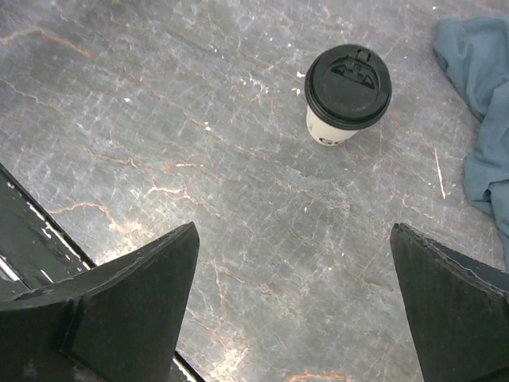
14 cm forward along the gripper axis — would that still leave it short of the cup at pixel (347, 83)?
yes

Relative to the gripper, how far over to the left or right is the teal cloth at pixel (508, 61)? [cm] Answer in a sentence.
In the left-right direction, the teal cloth at pixel (508, 61) is displaced from the claw by 27.2 cm right.

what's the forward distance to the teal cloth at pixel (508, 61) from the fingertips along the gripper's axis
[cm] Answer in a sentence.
Depth-wise, along the approach, the teal cloth at pixel (508, 61) lies in front of the fingers by 32.4 cm.

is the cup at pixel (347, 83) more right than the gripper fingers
yes

